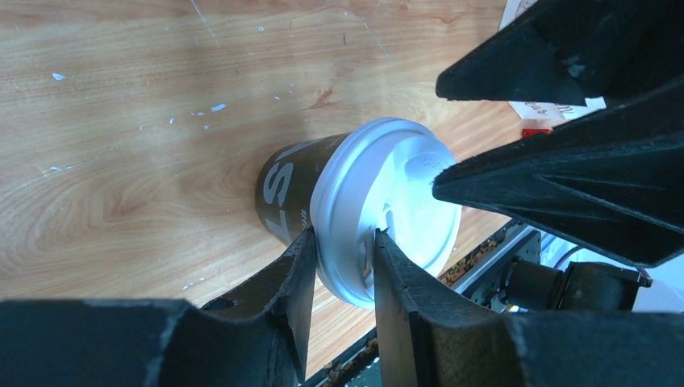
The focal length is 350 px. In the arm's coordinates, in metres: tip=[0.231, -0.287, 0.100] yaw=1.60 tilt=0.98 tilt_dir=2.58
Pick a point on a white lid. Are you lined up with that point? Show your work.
White lid: pixel (371, 195)
Spot straight below the gripper: (278, 217)
Error right in the image ≈ -0.001 m
Error up in the image ≈ 0.020 m
Image right, in the arm's axes = (cos(yaw), sin(yaw)) = (cos(1.60), sin(1.60)) = (-0.029, 1.000)
Image up, in the arm's axes = (-sin(yaw), cos(yaw)) = (-1.000, -0.029)
Move = error right × image right + error up × image up = -0.001 × (-0.029, 1.000) + 0.020 × (-1.000, -0.029) = (-0.020, -0.002) m
Target = tip + move = (0.231, -0.287) + (-0.020, -0.002) = (0.211, -0.289) m
Length of the move = √((-0.020)² + (-0.002)²) = 0.02010 m
Lined up (within 0.02 m)? 0.02010 ≥ 0.02, so no
